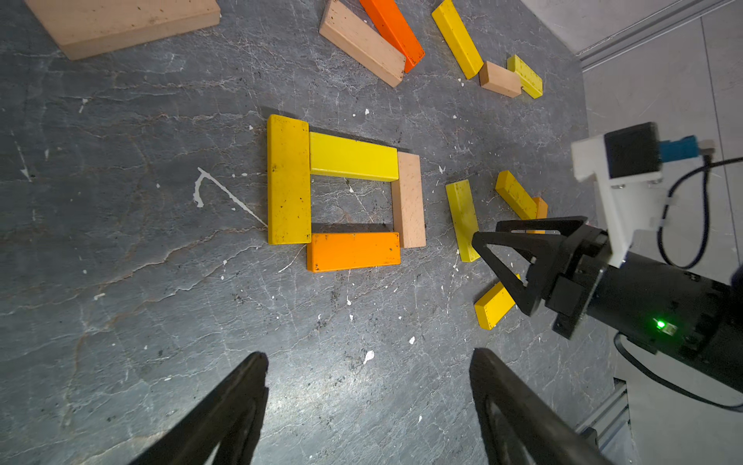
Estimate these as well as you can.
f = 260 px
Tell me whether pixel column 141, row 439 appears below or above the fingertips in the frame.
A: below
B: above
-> A
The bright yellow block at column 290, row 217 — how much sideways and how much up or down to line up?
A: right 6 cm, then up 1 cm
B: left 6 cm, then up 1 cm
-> B
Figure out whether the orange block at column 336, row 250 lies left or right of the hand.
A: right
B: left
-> B
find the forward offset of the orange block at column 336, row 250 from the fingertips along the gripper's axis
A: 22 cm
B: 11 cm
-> B
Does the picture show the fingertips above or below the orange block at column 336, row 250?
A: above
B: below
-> B
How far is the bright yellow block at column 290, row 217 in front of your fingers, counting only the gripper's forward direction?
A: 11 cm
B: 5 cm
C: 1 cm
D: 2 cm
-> A
